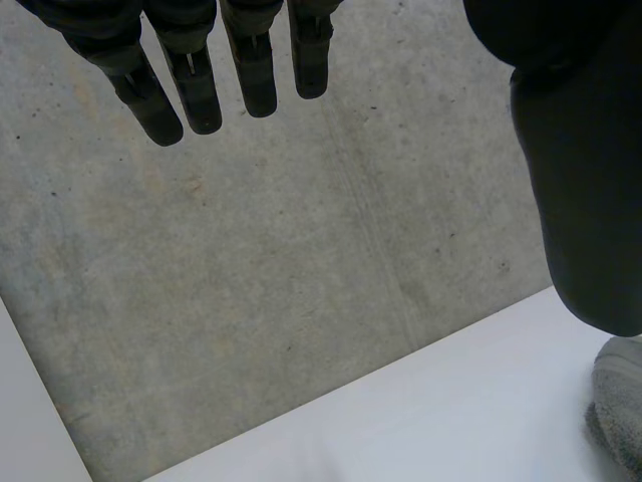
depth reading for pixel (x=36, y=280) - 0.590 m
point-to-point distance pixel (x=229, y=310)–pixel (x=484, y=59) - 0.630 m
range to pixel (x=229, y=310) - 0.646 m
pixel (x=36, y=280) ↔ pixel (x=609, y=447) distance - 0.749 m
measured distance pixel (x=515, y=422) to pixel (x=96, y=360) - 0.597 m
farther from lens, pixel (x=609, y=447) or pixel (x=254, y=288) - Pixel (x=254, y=288)
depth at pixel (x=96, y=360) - 0.612 m
